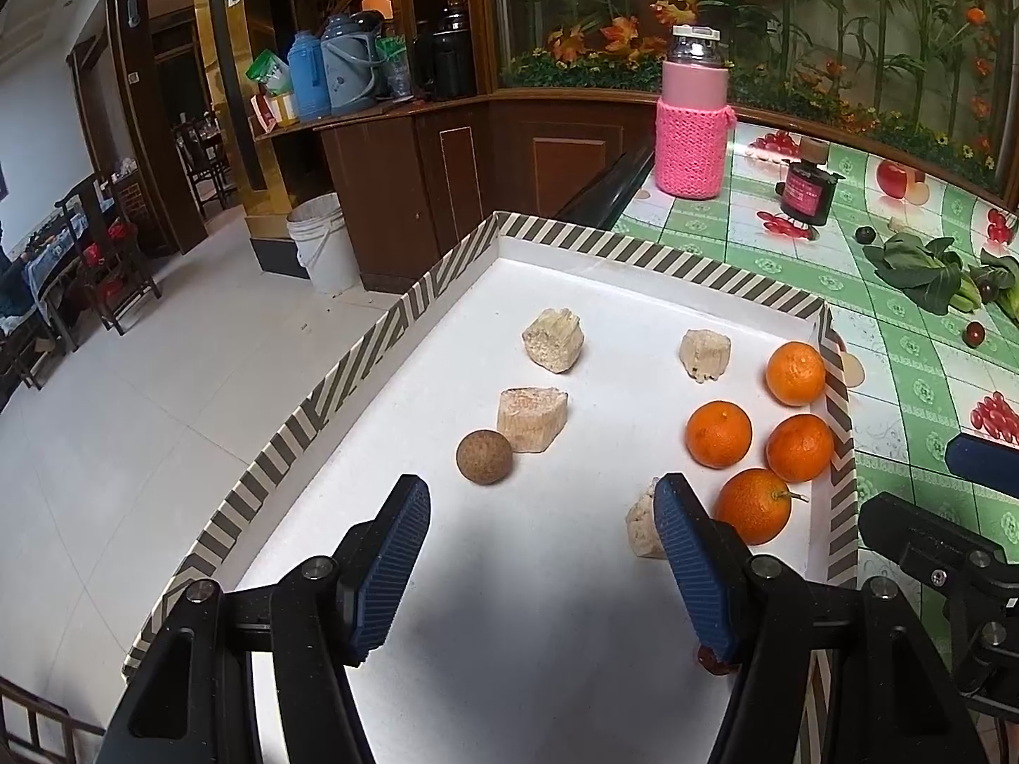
Q: Is the sign of range_to(the brown ball) minus range_to(the pink knit-sleeved flask) negative or positive?
A: negative
Q: Suppose the picture is reflected across a vertical line. Would the pink knit-sleeved flask then sit to the left or right of the brown ball?
A: left
Q: To keep a tool well away from the pink knit-sleeved flask, on which side of the brown ball should it wait, left or right in the image?
A: left
Q: The left gripper takes the brown ball and the right gripper takes the pink knit-sleeved flask, both held across their width. Which gripper is closed further, right arm or left arm?
A: left arm
Q: Sweeping your gaze up the frame from its lower edge, which would you notice first, the brown ball or the pink knit-sleeved flask?
A: the brown ball
Q: Is a small cleared corner of the counter enough for the brown ball if it's enough for the pink knit-sleeved flask?
A: yes
